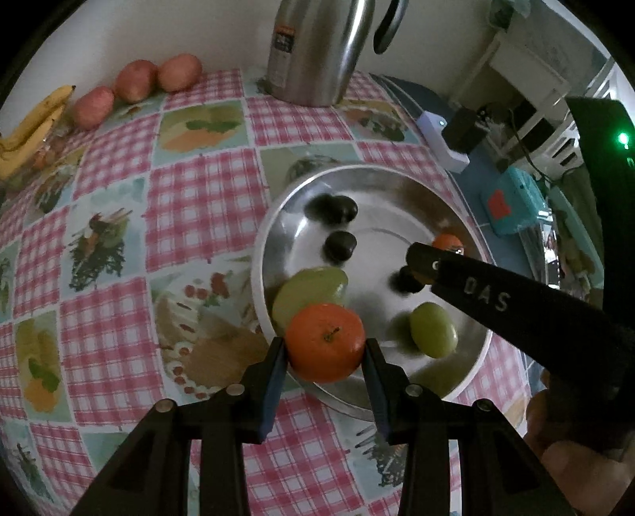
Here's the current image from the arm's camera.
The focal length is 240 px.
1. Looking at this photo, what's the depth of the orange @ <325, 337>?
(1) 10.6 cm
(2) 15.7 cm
1
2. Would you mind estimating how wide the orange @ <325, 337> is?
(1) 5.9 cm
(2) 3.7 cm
2
